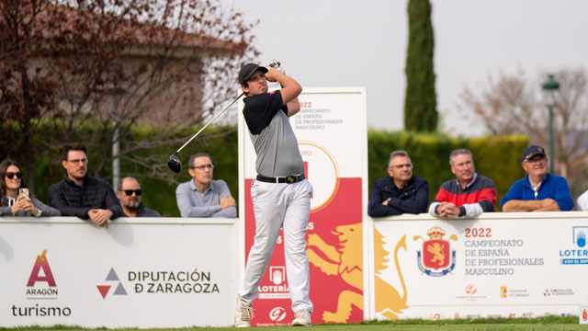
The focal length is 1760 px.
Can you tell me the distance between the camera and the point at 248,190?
18266 millimetres

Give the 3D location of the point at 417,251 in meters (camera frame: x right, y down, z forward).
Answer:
(1.26, 0.87, 17.89)

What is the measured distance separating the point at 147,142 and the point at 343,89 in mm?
12429

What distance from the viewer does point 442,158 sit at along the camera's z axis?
154ft

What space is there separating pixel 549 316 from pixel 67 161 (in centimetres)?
518

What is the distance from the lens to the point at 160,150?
31.4 meters

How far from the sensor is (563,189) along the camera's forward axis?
1837 cm

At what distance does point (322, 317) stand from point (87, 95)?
1068 centimetres

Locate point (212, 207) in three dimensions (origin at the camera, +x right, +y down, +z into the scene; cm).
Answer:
(-88, 45, 1892)

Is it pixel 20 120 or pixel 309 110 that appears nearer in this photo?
pixel 309 110

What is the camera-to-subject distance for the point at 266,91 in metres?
14.7

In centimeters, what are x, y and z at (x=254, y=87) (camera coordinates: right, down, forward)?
(-33, -64, 1451)

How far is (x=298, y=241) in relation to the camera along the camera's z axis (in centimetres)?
1437

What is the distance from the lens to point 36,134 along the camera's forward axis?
92.8 feet

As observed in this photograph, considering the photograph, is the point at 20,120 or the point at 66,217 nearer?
the point at 66,217

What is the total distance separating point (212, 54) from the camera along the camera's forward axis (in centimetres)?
2873

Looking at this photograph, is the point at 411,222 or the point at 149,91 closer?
the point at 411,222

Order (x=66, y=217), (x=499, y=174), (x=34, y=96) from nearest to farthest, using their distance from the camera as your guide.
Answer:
(x=66, y=217) → (x=34, y=96) → (x=499, y=174)

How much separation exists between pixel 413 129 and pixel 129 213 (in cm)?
4318

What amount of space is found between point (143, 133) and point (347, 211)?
44.4 ft

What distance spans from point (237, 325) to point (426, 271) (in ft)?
11.3

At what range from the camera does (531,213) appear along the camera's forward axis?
17.7 metres

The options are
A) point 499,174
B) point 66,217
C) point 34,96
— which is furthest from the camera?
point 499,174
